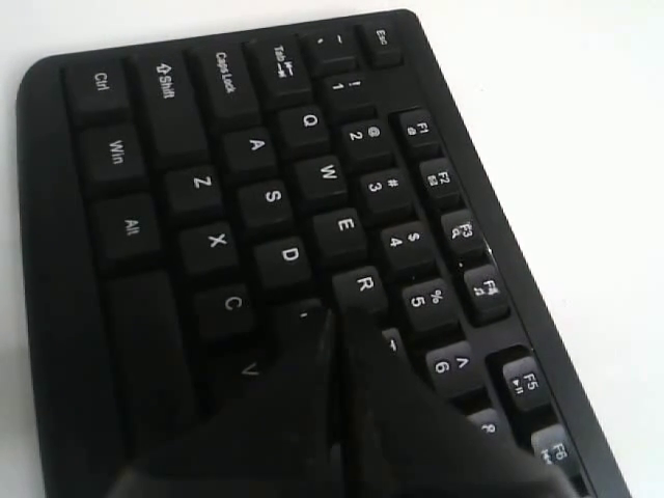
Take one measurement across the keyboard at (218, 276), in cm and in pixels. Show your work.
Physical size ≈ 14.6 cm
Edges: (25, 292), (520, 253)
Size in pixels = √((520 − 25)² + (292 − 253)²) = 497 px
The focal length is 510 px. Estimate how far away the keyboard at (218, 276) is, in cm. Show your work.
Distance from the camera = focal length × physical size / size in pixels = 510 × 14.6 / 497 = 15.0 cm
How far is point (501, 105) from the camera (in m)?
0.207
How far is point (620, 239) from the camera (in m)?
0.195
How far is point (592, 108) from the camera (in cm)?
21.6
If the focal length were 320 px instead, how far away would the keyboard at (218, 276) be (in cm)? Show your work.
Distance from the camera = focal length × physical size / size in pixels = 320 × 14.6 / 497 = 9.4 cm
